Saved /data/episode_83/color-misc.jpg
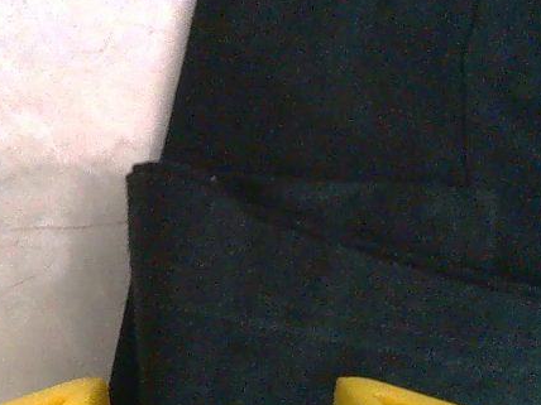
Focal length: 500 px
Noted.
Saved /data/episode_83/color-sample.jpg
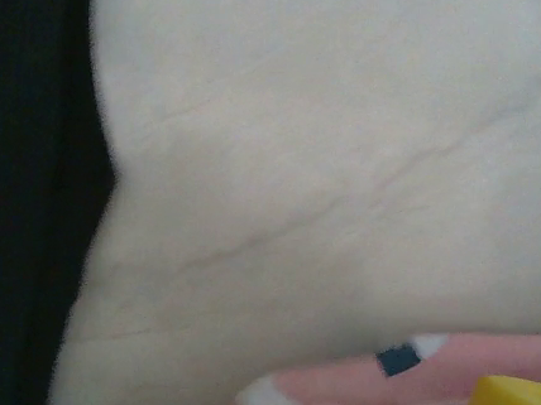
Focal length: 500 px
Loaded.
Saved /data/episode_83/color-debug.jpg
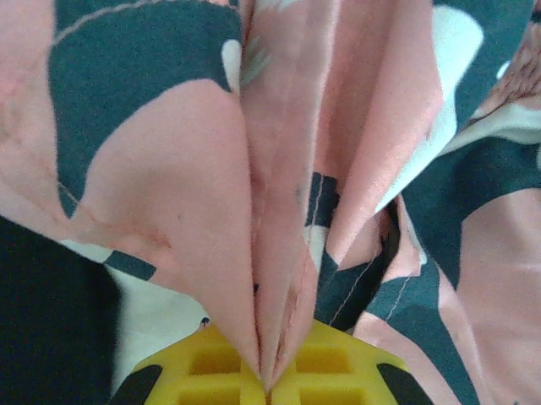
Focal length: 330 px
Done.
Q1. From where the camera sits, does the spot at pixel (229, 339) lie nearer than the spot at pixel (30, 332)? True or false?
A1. True.

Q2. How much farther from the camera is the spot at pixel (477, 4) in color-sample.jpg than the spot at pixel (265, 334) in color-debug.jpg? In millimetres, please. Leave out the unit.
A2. 74

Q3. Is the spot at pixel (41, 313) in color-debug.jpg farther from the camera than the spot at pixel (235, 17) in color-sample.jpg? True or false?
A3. True.

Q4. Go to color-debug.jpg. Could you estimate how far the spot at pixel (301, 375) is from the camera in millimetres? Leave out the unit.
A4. 59

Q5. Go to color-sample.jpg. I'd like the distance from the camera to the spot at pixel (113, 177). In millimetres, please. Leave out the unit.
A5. 121

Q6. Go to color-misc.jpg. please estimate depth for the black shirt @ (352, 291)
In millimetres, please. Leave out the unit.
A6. 137

